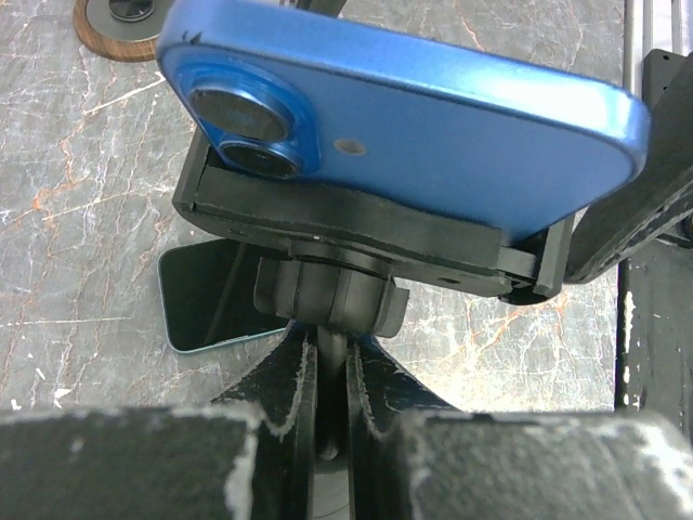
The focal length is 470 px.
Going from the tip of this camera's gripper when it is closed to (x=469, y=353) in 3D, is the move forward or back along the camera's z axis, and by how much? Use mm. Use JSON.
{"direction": "forward", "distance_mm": 156}

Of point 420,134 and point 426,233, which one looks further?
point 426,233

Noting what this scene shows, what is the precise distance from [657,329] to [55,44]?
49.8 centimetres

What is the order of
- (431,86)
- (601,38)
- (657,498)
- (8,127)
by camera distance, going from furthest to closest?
1. (601,38)
2. (8,127)
3. (431,86)
4. (657,498)

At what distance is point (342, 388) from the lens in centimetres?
8.6

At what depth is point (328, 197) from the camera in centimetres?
9.0

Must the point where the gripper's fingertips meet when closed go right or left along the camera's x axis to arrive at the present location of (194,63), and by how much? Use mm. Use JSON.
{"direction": "left", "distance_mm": 17}

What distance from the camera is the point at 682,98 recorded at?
11.7 centimetres

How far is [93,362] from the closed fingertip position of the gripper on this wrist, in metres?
0.198

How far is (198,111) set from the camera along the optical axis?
0.226 feet

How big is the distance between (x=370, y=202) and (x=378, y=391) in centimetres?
3.5

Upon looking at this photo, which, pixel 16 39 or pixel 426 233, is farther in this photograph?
pixel 16 39

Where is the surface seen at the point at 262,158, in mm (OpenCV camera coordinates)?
(-15, -17, 81)

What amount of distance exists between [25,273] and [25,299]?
0.017m

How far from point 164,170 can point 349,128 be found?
0.296 meters

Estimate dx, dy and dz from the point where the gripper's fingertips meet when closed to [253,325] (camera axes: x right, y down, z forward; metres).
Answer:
(-0.054, 0.021, 0.140)

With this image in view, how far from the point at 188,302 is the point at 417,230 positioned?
231 millimetres

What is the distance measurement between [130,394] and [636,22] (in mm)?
543

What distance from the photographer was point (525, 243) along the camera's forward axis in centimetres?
9.8

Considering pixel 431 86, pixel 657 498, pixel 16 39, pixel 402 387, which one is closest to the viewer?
pixel 657 498

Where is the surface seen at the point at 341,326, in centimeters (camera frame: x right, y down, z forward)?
(-0.1, 1.4, 10.2)

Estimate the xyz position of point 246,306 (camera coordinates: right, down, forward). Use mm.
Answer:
(-63, 29, 293)

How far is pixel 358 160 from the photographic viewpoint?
78 millimetres

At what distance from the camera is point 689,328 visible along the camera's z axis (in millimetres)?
330

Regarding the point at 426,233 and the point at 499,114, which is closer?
the point at 499,114

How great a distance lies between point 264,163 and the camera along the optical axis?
0.083 m

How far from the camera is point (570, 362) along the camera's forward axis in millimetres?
311
